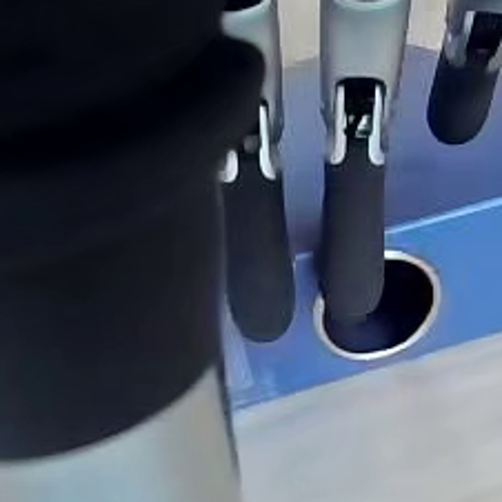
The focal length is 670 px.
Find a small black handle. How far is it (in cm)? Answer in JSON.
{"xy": [352, 209], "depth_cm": 13.7}
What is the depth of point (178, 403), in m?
0.062
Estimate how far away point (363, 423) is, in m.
0.161
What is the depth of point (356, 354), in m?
0.172
